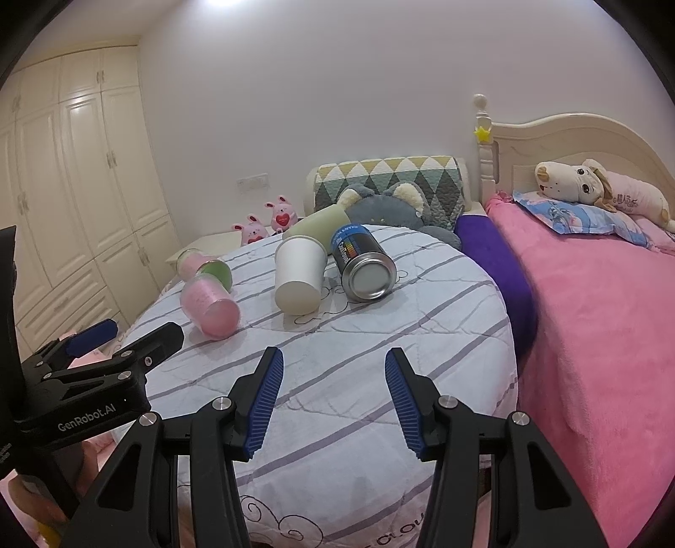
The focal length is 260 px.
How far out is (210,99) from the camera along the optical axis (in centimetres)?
117.1

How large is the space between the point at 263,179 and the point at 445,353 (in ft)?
4.822

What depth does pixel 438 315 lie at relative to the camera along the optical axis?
25.4 cm

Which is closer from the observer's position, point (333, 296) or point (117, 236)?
point (333, 296)

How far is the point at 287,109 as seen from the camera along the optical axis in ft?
3.667

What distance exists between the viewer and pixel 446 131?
3.113 feet

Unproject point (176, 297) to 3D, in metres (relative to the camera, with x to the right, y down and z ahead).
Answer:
(-0.280, 0.016, 0.411)

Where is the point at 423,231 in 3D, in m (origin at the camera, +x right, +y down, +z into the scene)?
(0.324, -0.202, 0.869)

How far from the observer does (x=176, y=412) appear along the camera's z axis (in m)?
0.199

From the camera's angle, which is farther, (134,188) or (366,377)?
(134,188)

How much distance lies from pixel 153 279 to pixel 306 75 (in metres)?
1.779

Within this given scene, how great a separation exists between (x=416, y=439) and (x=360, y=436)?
0.349ft

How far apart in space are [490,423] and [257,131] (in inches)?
61.82

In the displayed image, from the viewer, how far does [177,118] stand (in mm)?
1296

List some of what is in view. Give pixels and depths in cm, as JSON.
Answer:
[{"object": "dark can", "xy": [363, 266], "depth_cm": 27.9}, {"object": "white cup", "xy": [298, 276], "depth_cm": 28.5}]

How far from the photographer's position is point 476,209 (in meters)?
0.932

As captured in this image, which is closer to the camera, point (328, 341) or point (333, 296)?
point (328, 341)

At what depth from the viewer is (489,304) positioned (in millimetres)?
253
